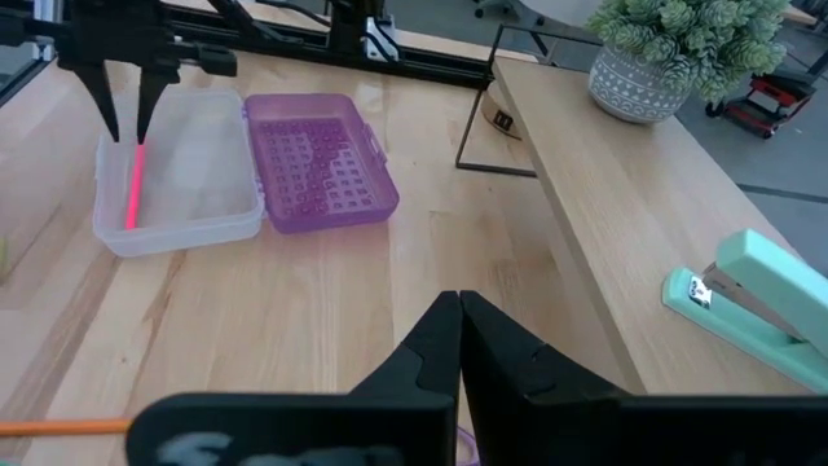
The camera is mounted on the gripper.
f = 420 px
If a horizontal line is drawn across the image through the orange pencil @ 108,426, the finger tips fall above it.
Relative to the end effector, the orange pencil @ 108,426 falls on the left.
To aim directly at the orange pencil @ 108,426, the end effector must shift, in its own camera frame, down.
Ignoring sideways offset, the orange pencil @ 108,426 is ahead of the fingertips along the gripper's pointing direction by 11.1 cm.
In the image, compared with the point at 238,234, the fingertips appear lower.
